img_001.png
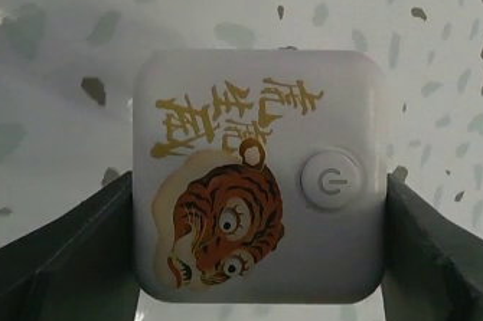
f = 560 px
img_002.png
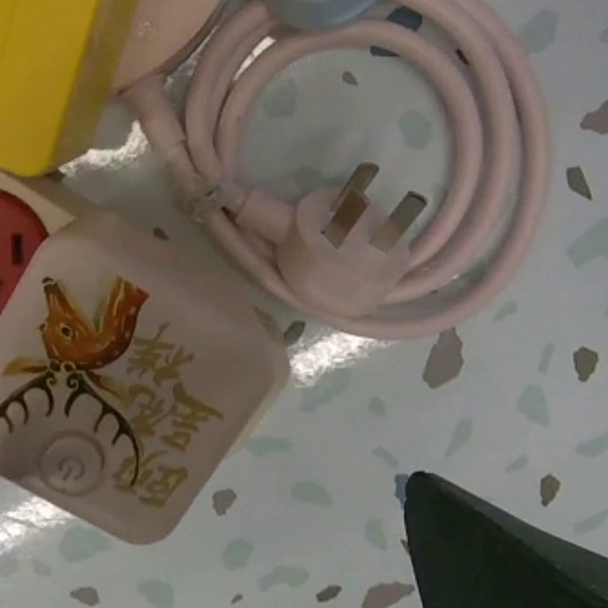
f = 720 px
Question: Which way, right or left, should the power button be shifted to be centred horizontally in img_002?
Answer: right

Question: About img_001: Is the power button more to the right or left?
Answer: right

